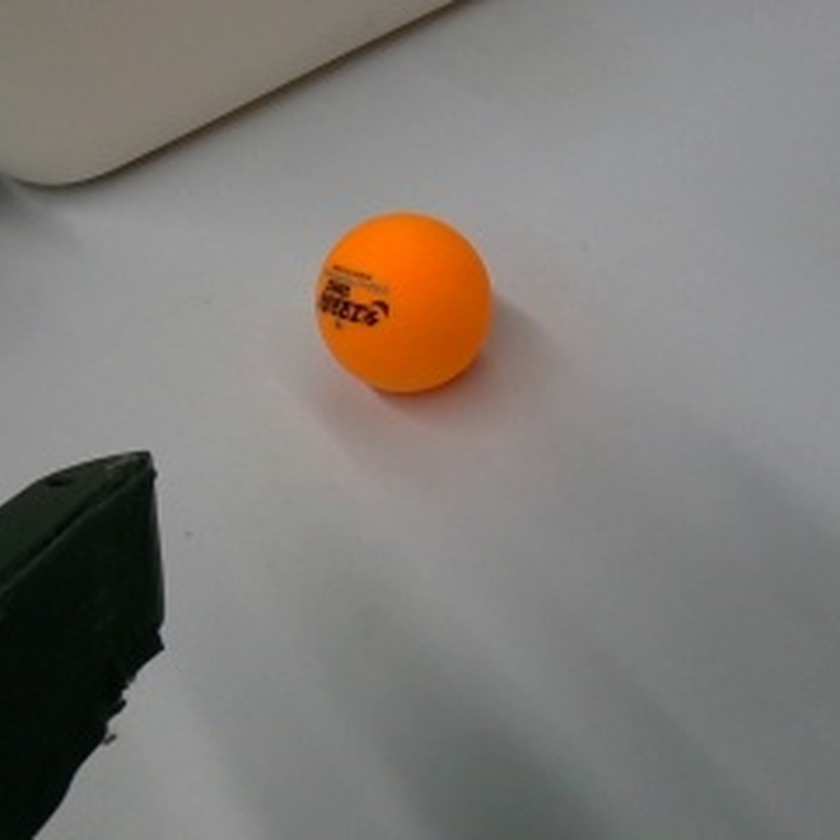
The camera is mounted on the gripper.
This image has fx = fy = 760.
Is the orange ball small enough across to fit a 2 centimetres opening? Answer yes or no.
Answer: no
